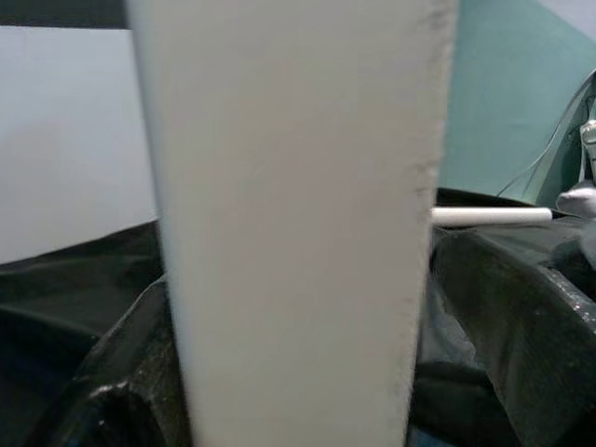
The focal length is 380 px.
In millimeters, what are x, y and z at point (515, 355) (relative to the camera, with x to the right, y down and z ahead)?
(39, 25, 69)

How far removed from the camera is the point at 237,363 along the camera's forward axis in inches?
2.52

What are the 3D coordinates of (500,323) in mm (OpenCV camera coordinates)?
(39, 20, 74)

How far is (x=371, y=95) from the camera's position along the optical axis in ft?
0.182

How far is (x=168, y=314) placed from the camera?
64 millimetres

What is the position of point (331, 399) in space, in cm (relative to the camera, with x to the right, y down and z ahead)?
(0.5, 3.2, 6.7)

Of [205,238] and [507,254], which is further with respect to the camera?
[507,254]

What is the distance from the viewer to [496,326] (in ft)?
0.244

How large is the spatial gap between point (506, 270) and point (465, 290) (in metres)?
0.013

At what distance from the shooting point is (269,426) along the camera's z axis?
0.067 metres

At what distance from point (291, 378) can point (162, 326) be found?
2.4cm

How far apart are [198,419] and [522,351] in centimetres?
5.9

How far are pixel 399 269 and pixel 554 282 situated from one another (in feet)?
0.099

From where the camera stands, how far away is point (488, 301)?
7.7 cm

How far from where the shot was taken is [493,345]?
0.075 m

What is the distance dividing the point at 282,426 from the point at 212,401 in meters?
0.014

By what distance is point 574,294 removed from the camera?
0.212 feet

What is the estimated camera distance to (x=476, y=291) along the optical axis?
3.20 inches
